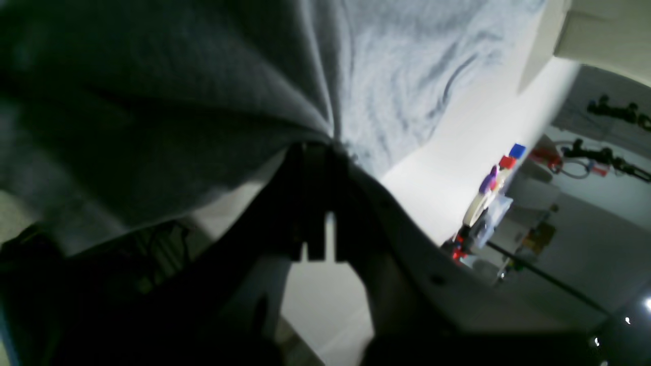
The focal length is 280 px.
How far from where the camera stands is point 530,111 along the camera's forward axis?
0.81 meters

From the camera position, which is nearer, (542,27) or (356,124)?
(356,124)

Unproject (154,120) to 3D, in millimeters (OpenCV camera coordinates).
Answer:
(-65, -24, 104)

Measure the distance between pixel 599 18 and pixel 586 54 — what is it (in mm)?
72

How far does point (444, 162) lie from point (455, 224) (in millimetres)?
448

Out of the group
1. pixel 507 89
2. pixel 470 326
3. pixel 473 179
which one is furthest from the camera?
pixel 473 179

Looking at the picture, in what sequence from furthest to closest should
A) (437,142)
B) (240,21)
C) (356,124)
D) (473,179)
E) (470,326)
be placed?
(473,179) → (437,142) → (356,124) → (240,21) → (470,326)

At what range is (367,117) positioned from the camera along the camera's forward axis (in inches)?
7.79

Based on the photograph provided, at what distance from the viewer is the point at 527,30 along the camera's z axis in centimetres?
40.5

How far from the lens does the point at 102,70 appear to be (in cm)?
8.6

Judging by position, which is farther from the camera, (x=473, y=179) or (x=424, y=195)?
(x=473, y=179)

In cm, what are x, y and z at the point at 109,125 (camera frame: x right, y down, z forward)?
(-7.6, -2.0, 9.7)

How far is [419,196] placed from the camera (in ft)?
1.38

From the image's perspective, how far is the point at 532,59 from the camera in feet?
1.69

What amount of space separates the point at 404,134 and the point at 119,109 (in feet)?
0.68

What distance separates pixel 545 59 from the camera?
0.60 meters

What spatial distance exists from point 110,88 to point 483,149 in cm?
64.7

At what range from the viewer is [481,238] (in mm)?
957

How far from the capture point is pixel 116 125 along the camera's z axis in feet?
0.32

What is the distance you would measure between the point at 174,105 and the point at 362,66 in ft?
0.35

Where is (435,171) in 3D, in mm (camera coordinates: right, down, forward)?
(160, -18, 416)

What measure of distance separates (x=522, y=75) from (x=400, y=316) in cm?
61.6
